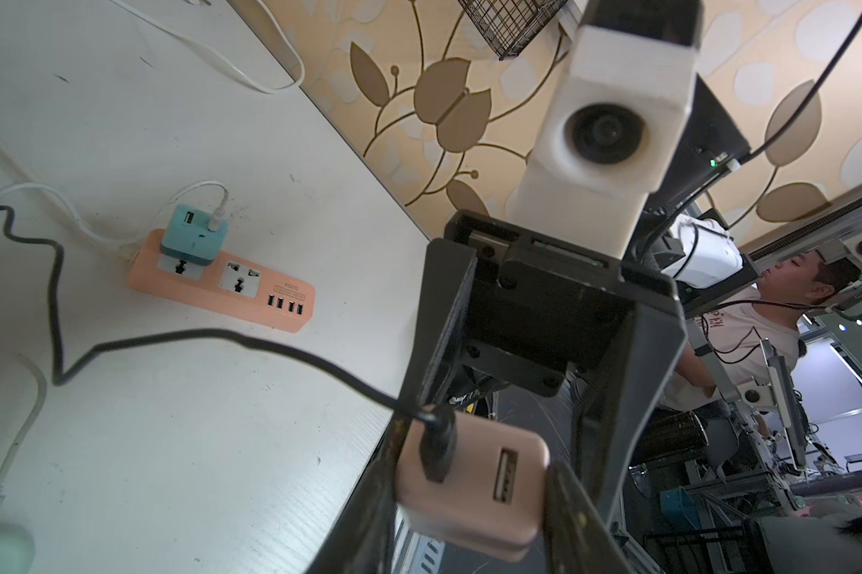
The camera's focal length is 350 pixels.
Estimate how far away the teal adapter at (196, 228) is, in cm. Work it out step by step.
Real size ≈ 4.8 cm
Opposite edges: (185, 260), (203, 211)
Size in pixels = √((203 - 185)² + (260 - 211)²) = 52 px
Distance from the camera = focal length × real size / size in pixels = 350 × 4.8 / 52 = 32.3 cm
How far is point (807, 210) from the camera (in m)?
0.59
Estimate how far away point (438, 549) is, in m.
0.41
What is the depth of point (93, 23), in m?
0.41
